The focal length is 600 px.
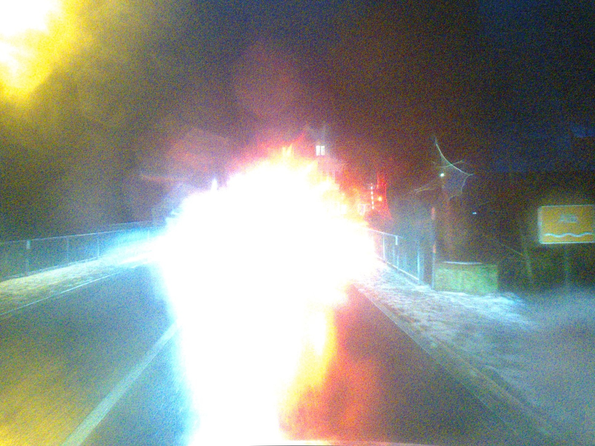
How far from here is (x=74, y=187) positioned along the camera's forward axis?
26255mm

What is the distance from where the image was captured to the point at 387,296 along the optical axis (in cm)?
1133

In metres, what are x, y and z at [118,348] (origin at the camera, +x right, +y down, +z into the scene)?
(-2.12, 1.41, 7.11)

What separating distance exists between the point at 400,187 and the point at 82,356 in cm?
2596

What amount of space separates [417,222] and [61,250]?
2148cm

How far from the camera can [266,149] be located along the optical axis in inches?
2916

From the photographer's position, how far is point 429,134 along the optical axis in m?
32.4

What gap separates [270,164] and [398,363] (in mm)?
68140

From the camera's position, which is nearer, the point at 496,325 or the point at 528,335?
the point at 528,335

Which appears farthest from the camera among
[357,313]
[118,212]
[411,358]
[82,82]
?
[118,212]

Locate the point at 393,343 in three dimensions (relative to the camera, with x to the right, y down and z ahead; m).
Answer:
(1.18, 1.41, 7.38)

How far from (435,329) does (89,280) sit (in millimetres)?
10043

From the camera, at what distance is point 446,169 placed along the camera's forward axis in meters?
33.7

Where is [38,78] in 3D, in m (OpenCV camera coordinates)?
(-10.08, -5.36, 23.31)

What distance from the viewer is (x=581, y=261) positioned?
21.9 meters

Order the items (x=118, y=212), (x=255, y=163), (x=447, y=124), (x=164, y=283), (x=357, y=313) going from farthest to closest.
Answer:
(x=255, y=163) > (x=118, y=212) > (x=447, y=124) > (x=164, y=283) > (x=357, y=313)

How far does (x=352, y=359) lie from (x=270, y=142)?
68.2m

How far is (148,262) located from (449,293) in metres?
12.2

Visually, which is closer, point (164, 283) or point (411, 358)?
point (411, 358)

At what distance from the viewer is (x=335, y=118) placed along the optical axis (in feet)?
116

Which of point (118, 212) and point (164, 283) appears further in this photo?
point (118, 212)

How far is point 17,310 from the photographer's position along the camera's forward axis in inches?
416

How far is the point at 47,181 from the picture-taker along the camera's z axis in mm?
26634
